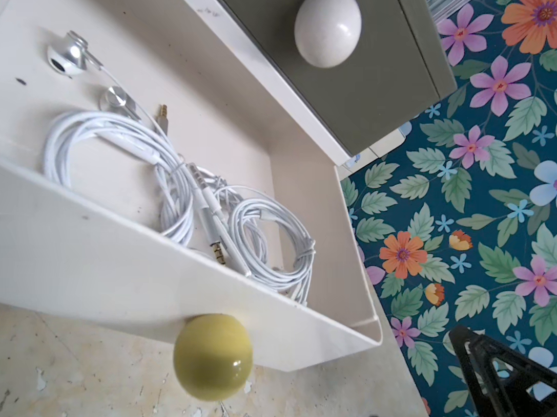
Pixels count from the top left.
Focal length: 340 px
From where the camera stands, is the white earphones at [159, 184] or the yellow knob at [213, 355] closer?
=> yellow knob
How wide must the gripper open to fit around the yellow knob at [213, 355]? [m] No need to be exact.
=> 0.03
